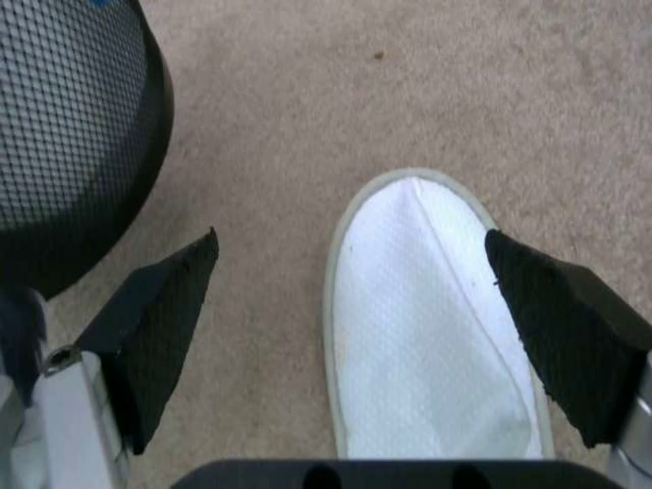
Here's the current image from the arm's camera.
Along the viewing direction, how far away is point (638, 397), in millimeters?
69 millimeters
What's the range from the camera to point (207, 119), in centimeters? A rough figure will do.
32 centimeters
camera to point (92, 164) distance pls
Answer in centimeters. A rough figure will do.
17 centimeters
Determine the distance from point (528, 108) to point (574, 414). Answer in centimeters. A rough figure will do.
21 centimeters
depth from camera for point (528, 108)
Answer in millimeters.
236 millimeters
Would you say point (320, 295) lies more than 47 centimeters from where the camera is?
no
